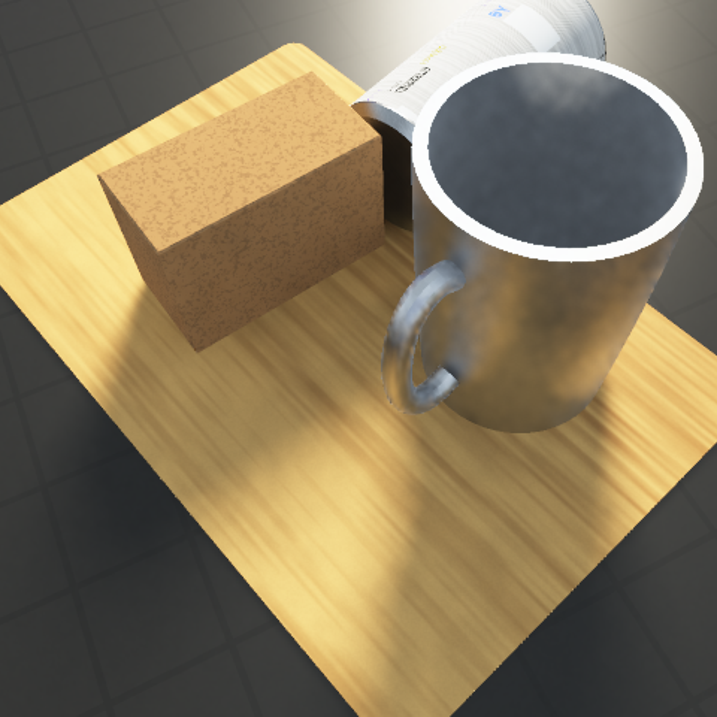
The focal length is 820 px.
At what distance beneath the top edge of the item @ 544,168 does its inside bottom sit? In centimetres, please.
11.1cm
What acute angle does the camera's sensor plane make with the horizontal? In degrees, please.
32°
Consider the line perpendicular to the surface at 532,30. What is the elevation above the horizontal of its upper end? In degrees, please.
69°
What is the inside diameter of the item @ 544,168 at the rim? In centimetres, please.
7.7cm
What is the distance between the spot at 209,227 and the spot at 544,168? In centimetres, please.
12.4cm
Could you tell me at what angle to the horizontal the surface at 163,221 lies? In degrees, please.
0°
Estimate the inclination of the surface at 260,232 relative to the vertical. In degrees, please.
0°
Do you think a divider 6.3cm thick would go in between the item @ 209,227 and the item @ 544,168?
no
